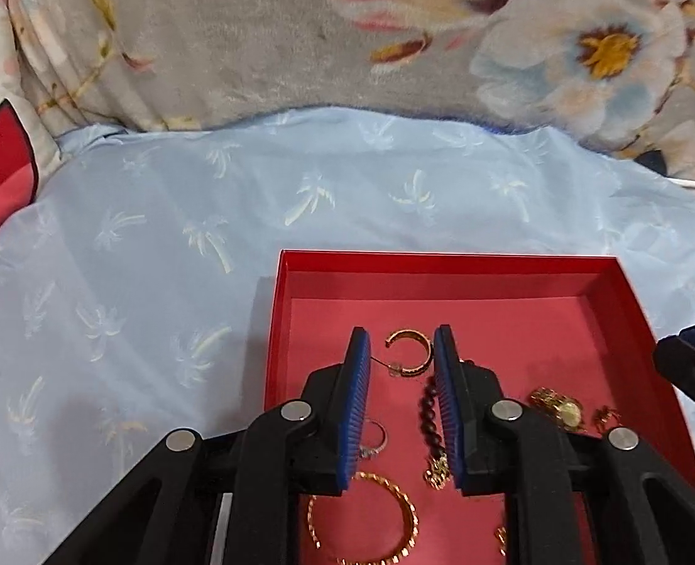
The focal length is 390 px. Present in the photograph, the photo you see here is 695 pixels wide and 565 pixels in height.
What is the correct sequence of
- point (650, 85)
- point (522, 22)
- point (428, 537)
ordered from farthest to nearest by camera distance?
point (650, 85)
point (522, 22)
point (428, 537)

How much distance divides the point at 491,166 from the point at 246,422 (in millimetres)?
289

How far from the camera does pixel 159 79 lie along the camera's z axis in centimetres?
31.6

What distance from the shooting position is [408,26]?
10.53 inches

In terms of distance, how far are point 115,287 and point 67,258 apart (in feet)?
0.203

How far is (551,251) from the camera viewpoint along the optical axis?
0.916 ft

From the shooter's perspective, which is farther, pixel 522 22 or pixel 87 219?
pixel 87 219

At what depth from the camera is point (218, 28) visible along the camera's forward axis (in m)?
0.273

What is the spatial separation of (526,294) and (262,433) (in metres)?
0.245

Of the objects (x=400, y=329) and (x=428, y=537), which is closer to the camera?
(x=428, y=537)

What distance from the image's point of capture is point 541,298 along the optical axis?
271 mm

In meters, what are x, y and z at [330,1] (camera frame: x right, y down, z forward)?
(-0.022, -0.223, 0.251)

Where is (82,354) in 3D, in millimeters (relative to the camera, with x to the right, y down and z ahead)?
(-188, 56, 223)

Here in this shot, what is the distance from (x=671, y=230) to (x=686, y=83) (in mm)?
165

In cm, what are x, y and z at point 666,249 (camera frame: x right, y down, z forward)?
(30.6, -2.3, 28.0)

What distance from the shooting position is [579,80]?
28.5 cm

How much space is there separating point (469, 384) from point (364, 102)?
0.329m

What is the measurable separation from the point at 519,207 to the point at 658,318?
0.537 ft

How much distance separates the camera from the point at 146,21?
25.8 cm

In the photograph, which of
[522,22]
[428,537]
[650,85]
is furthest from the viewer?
[650,85]

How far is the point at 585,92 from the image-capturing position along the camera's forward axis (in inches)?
11.68

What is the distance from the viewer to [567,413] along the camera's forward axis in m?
0.203
